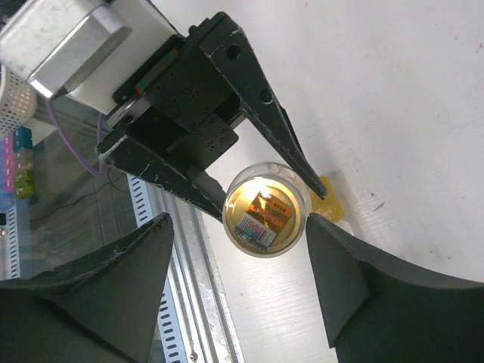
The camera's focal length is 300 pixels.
Q1. Which direction and how far sideways to align the fingertips with the cap at (265, 209)?
A1. Right: 1.2 cm

